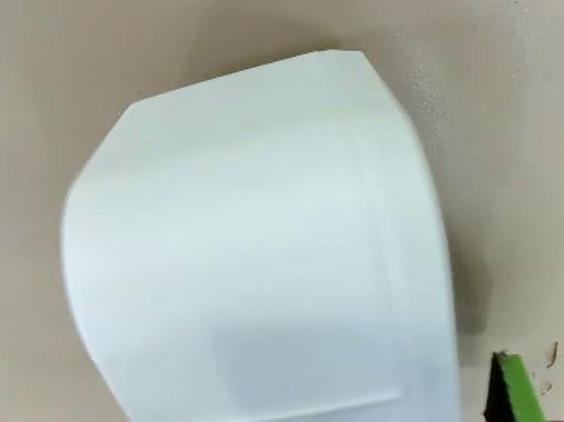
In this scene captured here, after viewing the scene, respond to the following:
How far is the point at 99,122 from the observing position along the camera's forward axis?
0.415ft

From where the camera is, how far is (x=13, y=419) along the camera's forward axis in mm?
180

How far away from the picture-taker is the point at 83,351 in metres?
0.16

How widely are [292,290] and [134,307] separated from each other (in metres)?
0.02

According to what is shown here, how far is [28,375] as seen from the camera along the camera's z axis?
0.17 meters

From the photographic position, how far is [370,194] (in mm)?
66

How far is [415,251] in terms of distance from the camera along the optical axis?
67 millimetres

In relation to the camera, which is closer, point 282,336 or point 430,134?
point 282,336

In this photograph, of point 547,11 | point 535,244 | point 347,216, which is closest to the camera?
point 347,216

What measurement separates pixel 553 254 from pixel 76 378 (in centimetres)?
15.2

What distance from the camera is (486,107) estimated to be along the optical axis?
12.4cm

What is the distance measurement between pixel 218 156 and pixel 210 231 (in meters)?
0.01

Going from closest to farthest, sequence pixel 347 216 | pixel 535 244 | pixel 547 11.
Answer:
pixel 347 216
pixel 547 11
pixel 535 244

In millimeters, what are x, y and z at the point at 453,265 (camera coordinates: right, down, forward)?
(46, 15, 145)

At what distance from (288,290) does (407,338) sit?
0.058 feet

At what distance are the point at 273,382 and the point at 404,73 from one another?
0.255 ft

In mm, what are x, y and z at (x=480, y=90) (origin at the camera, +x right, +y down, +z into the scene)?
(45, -29, 122)

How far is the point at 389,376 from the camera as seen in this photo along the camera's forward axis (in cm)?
7.3

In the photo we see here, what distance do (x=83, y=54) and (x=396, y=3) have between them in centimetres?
7.0

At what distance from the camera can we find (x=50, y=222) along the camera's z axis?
0.14 meters

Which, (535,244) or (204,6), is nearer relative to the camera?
(204,6)

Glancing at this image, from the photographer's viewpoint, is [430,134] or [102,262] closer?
[102,262]

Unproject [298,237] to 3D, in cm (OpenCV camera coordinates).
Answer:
(0.2, 0.3, 6.6)
